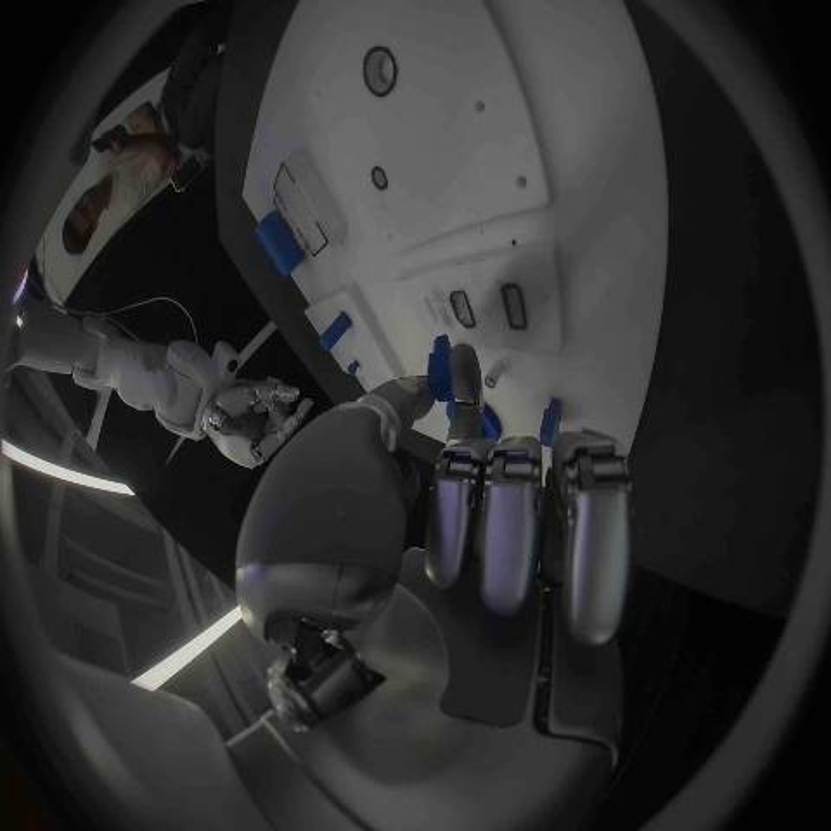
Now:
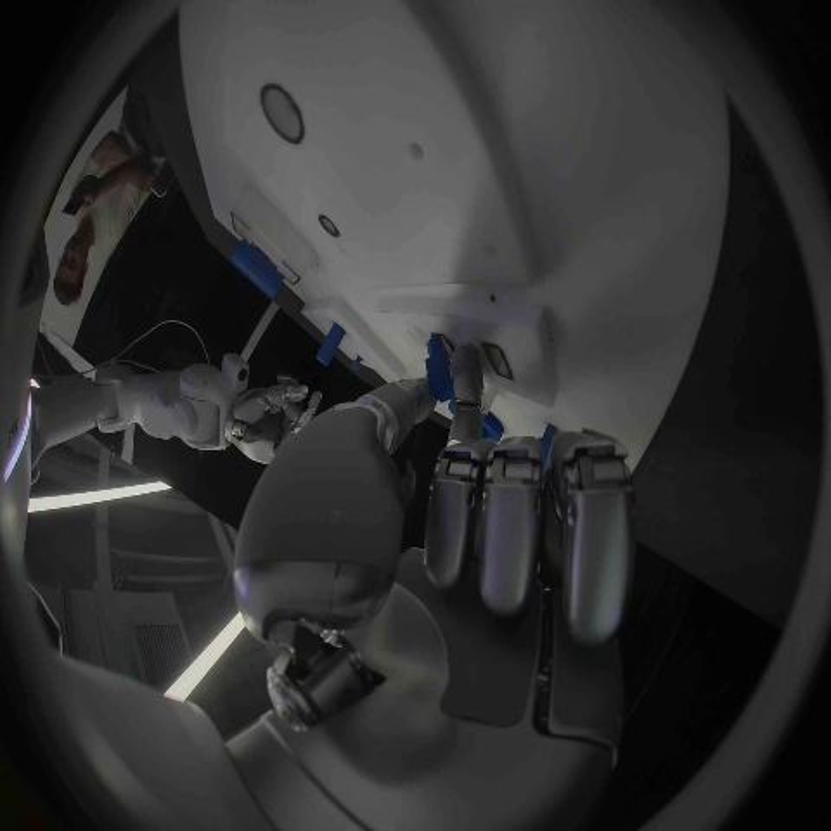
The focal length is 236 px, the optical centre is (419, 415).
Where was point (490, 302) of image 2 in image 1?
[512, 246]
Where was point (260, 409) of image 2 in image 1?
[245, 402]
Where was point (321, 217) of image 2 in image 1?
[374, 169]
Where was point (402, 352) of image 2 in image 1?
[406, 345]
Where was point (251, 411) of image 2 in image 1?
[235, 401]
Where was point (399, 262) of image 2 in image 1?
[439, 206]
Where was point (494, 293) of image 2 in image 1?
[515, 238]
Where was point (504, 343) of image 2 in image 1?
[523, 280]
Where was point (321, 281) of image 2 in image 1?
[338, 264]
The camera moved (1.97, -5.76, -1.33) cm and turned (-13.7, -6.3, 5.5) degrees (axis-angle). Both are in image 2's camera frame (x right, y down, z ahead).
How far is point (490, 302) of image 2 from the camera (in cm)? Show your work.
Match in image 1: (512, 246)
Lens distortion: too large to triangulate
Estimated depth: about 9.1 cm
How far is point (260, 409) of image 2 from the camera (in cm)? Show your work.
Match in image 1: (245, 402)
Lens distortion: too large to triangulate
Estimated depth: about 35.3 cm
